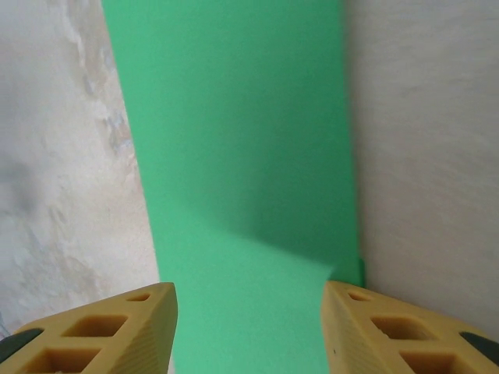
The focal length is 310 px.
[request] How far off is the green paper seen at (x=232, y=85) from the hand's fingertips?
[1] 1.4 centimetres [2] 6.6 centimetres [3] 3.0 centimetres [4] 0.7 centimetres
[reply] [2]
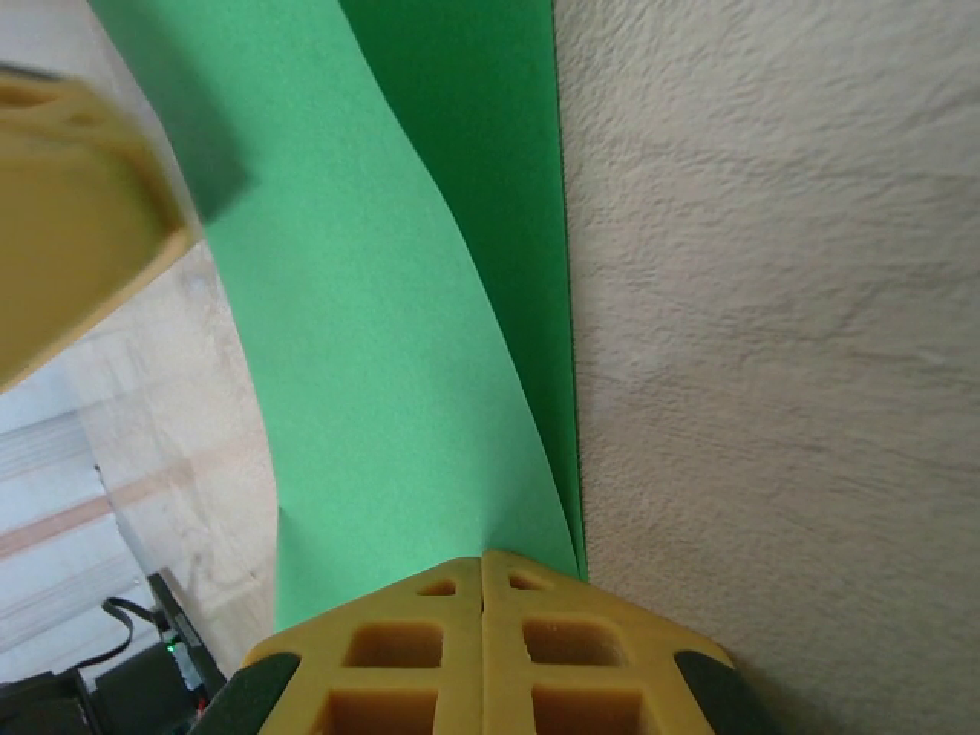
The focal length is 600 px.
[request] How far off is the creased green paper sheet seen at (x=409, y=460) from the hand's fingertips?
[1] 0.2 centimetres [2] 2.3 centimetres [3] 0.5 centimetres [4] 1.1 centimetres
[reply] [2]
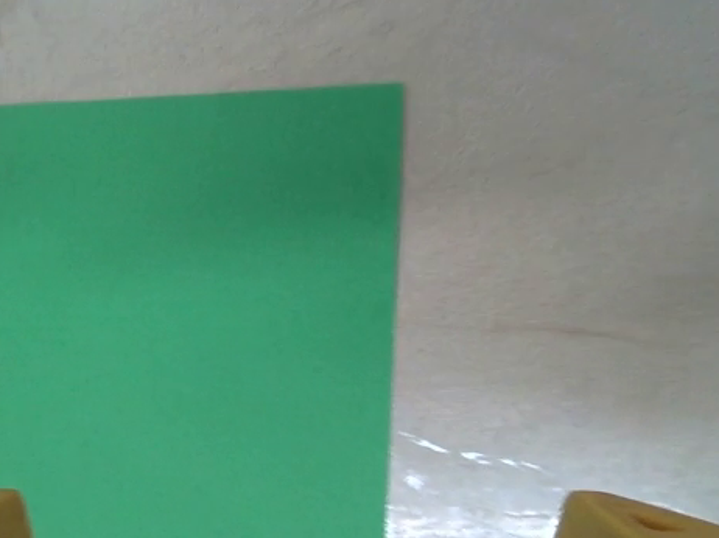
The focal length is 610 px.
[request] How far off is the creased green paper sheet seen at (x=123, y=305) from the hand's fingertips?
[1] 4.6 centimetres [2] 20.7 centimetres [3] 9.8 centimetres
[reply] [3]
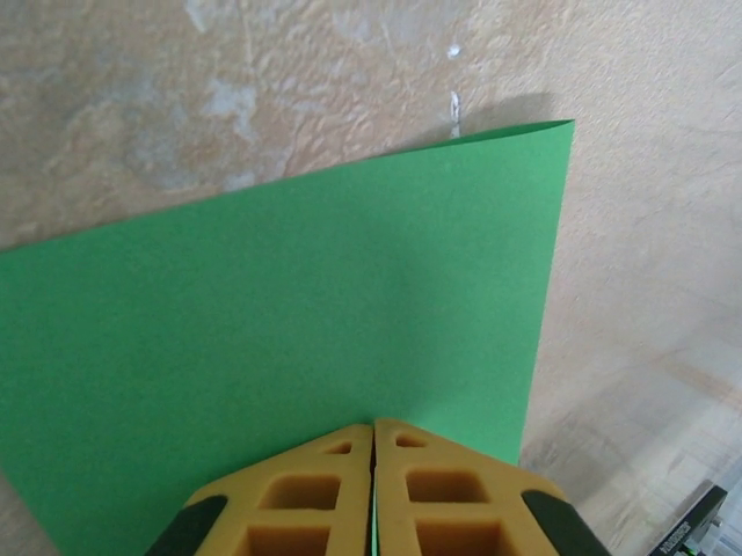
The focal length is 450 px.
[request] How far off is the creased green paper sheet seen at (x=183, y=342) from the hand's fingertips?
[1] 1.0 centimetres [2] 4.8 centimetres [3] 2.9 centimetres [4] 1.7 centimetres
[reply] [2]
